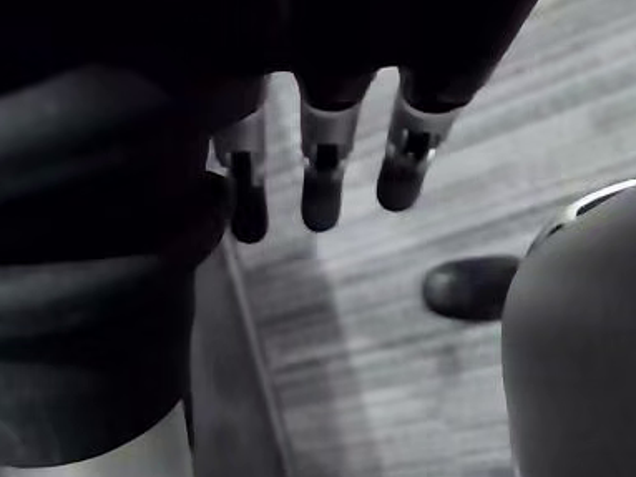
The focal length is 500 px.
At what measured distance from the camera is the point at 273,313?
0.635 metres

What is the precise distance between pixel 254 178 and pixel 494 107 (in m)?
0.469

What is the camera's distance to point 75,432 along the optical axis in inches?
2.61

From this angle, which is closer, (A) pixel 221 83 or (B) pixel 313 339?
(A) pixel 221 83

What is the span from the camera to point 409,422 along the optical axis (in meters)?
0.591

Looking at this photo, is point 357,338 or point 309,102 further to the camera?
point 357,338

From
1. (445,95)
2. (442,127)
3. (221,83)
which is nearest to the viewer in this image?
(221,83)

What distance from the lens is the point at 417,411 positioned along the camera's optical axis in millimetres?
587

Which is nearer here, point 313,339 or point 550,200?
point 550,200

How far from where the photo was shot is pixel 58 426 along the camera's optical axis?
6.5cm

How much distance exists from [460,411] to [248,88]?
57.9 cm

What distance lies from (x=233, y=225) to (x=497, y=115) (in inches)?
18.18

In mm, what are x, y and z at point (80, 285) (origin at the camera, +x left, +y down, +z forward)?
(27, 5, 55)

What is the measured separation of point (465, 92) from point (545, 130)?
47.5 cm

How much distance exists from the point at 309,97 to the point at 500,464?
56.5 centimetres

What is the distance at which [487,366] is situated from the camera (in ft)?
1.854

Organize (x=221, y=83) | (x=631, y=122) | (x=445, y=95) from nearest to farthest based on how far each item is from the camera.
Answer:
(x=221, y=83) < (x=445, y=95) < (x=631, y=122)

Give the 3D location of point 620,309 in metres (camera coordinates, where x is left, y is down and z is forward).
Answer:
(-0.092, 0.022, 0.154)

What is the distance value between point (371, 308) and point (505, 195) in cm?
20.0

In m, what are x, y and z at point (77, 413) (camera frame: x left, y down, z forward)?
(0.032, 0.023, 0.065)

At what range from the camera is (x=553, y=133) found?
542 millimetres

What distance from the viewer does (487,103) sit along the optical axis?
0.560 metres

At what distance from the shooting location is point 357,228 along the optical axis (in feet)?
1.984
